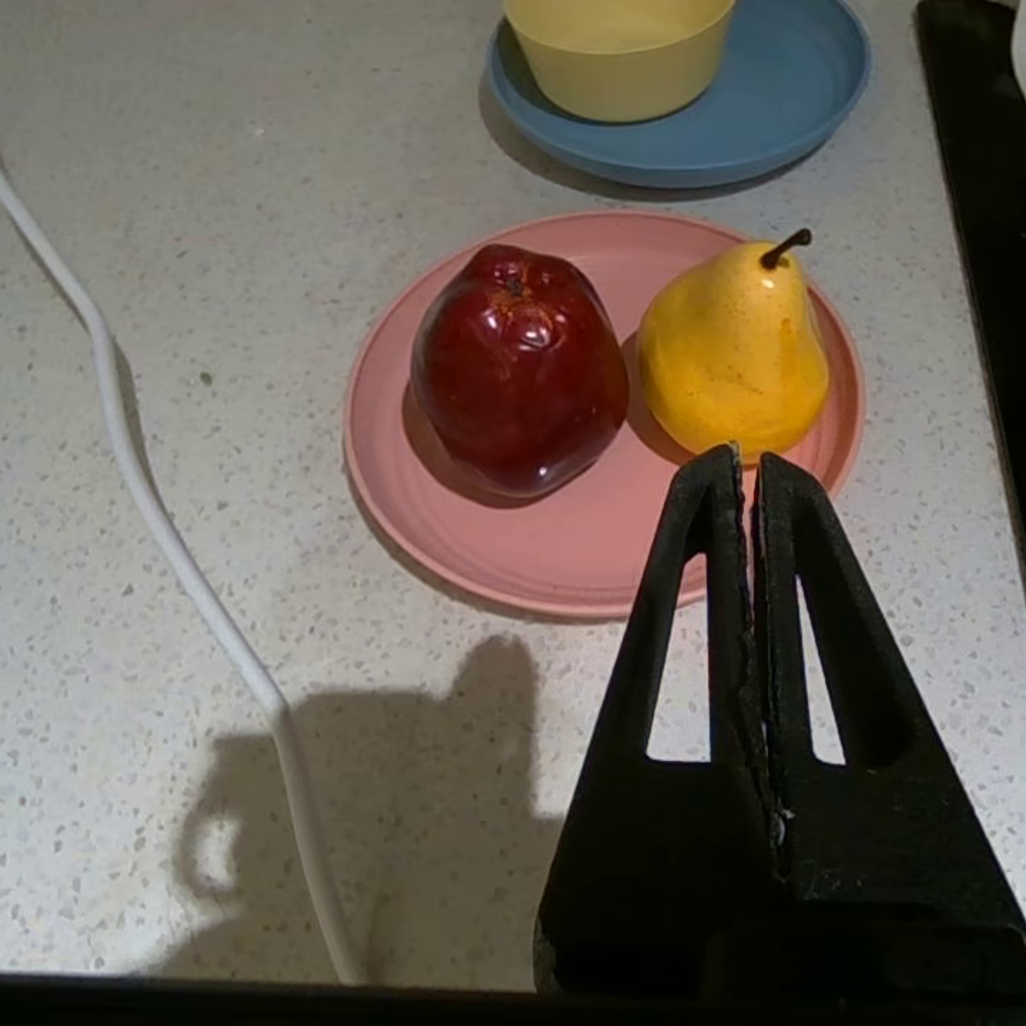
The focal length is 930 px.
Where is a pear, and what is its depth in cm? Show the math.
Location: (737, 348)
Endpoints: (637, 367), (821, 339)
Span in the image = √((821 − 637)² + (367 − 339)²) = 186 px
Real span ≈ 6.8 cm
Distance from the camera = focal length × real span / span in the image = 930 × 6.8 / 186 = 34.0 cm
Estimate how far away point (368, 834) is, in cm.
30.1
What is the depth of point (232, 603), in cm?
34.6
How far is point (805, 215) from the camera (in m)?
0.47
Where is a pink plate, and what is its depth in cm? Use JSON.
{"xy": [586, 555], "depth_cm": 35.1}
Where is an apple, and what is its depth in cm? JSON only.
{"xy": [516, 369], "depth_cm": 30.1}
